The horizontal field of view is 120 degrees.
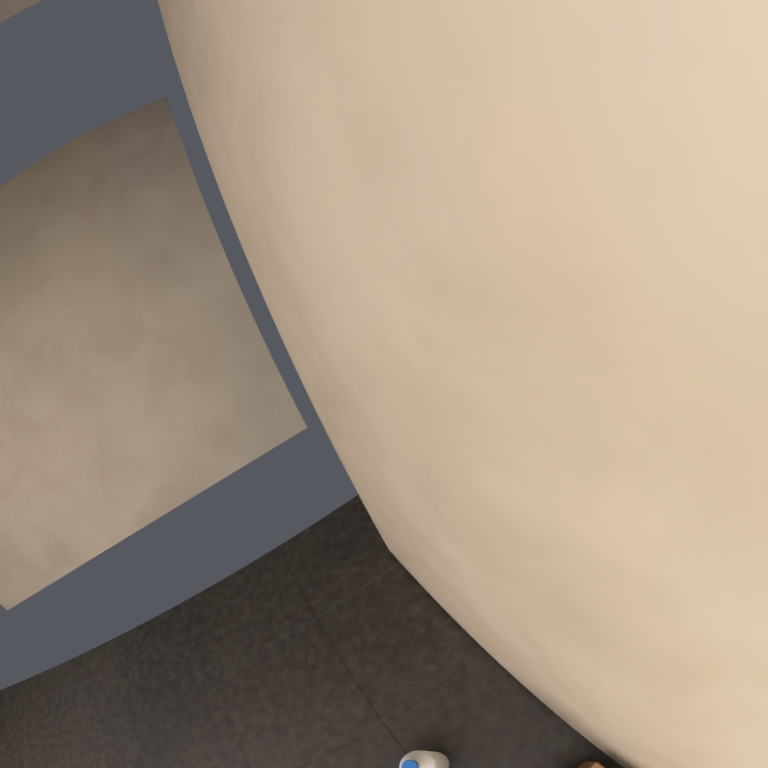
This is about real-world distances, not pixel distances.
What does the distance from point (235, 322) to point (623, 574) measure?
8.067 ft

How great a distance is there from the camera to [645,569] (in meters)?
0.243

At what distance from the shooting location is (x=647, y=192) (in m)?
0.128

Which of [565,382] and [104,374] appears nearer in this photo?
[565,382]

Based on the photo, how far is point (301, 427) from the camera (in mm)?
2810

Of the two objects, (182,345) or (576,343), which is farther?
(182,345)

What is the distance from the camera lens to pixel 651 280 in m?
0.152

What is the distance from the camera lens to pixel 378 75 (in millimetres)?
219

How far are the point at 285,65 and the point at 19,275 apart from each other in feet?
8.014

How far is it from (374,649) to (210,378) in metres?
1.944

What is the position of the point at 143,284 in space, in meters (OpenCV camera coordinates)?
(-1.510, -0.625, 1.912)

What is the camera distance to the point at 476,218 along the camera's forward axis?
0.777 ft

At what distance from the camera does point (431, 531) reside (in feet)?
2.589

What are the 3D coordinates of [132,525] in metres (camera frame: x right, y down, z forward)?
(-1.952, 1.098, 2.245)

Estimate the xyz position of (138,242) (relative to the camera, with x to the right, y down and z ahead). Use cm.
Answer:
(-152.3, -87.8, 181.3)

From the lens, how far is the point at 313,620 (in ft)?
4.645

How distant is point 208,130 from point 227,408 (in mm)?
2055

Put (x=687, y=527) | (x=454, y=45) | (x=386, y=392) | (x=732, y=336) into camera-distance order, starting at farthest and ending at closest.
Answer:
1. (x=386, y=392)
2. (x=687, y=527)
3. (x=454, y=45)
4. (x=732, y=336)

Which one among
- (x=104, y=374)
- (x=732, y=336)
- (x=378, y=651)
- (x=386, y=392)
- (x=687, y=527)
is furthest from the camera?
(x=104, y=374)

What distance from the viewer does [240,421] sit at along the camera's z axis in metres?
2.530

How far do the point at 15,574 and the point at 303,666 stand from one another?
2860 mm

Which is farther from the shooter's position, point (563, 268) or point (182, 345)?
point (182, 345)

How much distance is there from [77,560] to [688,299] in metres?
3.574
